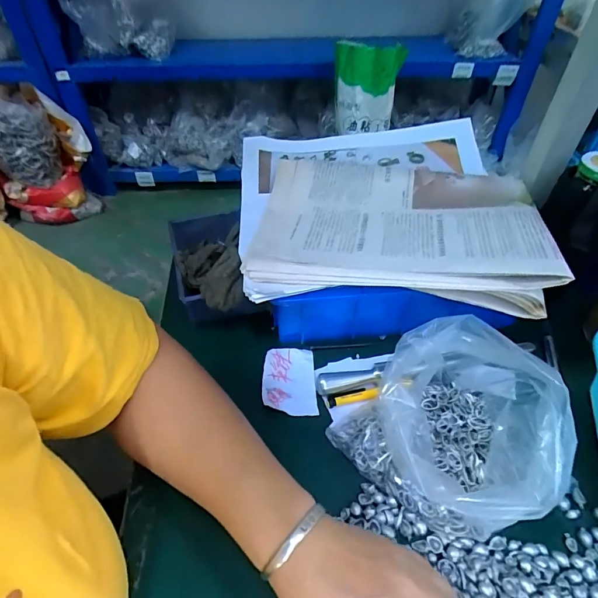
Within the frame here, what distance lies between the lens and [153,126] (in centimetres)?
224.7

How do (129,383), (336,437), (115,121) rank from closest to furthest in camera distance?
(129,383)
(336,437)
(115,121)

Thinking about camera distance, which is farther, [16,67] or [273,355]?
[16,67]

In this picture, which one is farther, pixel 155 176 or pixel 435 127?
pixel 155 176

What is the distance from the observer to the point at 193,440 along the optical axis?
0.26m

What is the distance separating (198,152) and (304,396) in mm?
2005

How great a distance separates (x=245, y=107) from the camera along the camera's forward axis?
182.9 centimetres

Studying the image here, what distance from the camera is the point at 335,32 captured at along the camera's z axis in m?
1.85

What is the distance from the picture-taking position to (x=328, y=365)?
1.347 feet

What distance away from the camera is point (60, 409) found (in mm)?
228

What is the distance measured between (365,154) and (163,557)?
457mm

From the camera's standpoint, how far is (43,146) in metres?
1.88

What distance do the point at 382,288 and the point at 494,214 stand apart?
14.3cm

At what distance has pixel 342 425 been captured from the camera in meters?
0.36

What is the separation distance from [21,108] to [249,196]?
1.95 meters

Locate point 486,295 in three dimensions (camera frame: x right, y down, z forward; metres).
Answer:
(0.163, -0.003, 0.342)

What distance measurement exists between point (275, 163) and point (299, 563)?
0.41 meters

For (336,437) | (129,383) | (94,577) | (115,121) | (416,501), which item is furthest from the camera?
(115,121)

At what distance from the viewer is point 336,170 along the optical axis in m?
0.47

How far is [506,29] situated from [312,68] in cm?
71.6

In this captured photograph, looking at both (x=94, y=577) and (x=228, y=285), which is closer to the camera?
(x=94, y=577)

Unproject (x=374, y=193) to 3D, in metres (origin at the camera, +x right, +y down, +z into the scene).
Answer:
(0.085, -0.119, 0.445)

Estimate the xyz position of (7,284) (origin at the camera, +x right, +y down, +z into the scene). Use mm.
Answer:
(-135, -7, 183)
